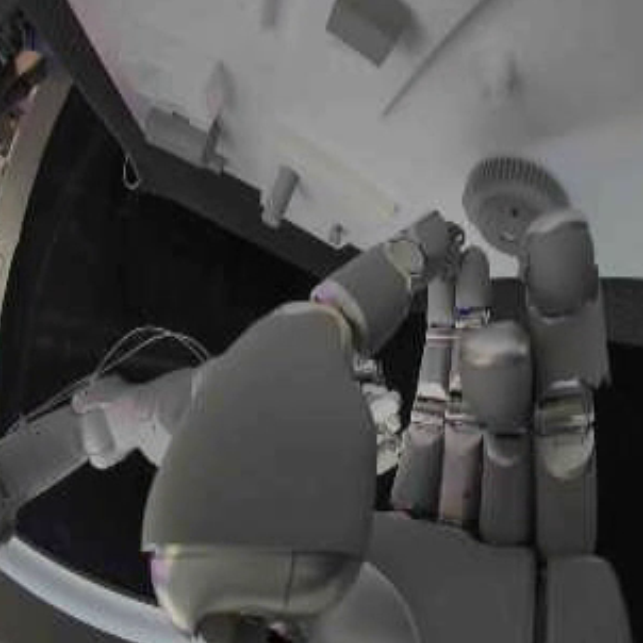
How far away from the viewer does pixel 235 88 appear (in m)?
0.17

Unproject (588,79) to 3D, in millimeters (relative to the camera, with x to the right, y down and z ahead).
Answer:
(79, -65, 55)

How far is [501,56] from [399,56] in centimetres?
3.9

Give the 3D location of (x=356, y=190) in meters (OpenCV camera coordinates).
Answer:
(0.024, -0.080, 0.215)

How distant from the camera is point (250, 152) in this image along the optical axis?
0.795 ft

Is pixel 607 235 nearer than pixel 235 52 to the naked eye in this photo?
Yes

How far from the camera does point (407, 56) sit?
0.09 meters

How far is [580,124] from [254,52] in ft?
0.49

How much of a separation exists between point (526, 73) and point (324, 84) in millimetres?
95

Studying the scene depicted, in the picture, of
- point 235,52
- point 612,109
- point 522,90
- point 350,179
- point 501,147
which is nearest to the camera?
point 612,109

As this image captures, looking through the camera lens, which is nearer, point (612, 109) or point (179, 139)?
point (612, 109)

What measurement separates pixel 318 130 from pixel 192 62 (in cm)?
8.7

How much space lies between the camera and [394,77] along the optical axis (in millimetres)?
106

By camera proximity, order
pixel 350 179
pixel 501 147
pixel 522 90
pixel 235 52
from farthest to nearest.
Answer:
pixel 350 179, pixel 235 52, pixel 501 147, pixel 522 90

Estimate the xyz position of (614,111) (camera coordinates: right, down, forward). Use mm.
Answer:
(92, -60, 55)

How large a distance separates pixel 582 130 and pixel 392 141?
3.75 inches

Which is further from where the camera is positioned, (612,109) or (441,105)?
(441,105)

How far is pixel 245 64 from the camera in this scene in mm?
142

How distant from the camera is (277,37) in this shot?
0.12 meters

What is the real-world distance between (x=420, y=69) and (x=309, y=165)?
12.9cm

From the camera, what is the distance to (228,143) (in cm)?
24.2

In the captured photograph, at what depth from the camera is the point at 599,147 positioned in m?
0.07

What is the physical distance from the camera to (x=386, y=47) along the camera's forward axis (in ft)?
0.24
